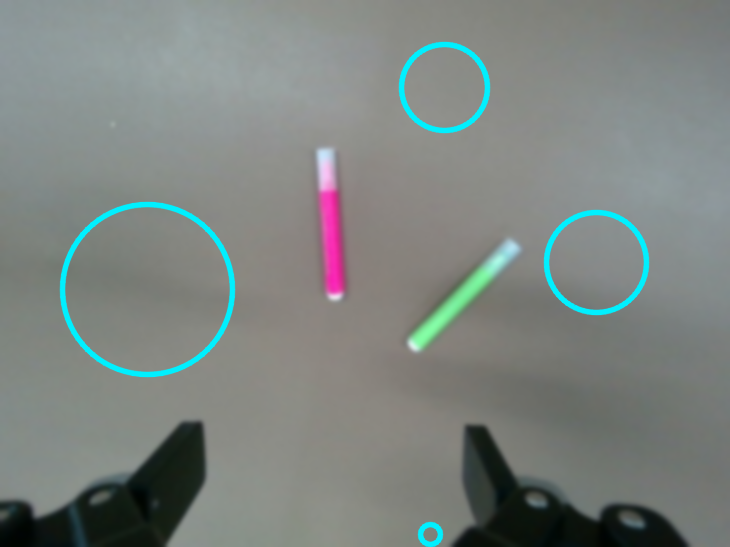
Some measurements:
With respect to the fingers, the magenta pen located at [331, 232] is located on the left.
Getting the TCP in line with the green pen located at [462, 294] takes 4 inches to the right and 1 inch up.
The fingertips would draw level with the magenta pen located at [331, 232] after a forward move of 9 inches.
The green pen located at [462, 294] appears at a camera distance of 15 inches.
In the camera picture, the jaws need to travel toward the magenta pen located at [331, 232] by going up.
